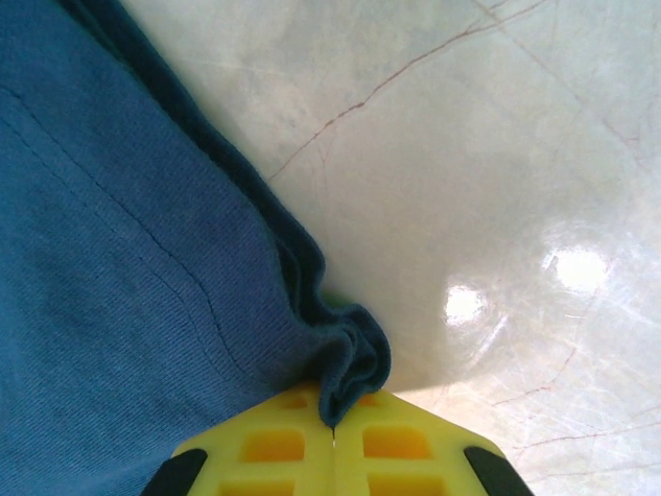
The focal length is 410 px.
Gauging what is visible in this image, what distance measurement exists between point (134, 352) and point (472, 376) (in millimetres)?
75

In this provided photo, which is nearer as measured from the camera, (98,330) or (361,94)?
(361,94)

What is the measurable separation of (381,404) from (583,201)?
0.167 feet

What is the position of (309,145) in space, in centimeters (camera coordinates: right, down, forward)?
(-0.4, -1.8, 7.1)

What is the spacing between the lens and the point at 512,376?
89 mm

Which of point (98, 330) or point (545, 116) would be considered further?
point (98, 330)

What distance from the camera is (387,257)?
79mm

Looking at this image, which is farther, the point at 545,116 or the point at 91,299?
the point at 91,299

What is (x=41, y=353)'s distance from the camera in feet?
0.305

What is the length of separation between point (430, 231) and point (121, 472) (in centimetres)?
10.5

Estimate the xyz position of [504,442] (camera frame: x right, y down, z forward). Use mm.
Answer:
(42, 47, 98)

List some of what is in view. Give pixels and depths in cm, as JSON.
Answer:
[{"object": "t-shirt", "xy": [122, 258], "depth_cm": 8.2}]

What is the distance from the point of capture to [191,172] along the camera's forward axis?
0.073 m

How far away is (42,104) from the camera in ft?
0.236

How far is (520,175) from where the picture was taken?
6.9cm

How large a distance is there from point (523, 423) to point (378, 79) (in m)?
0.082

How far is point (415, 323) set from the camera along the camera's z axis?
85 millimetres

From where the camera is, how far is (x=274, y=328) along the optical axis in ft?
0.269
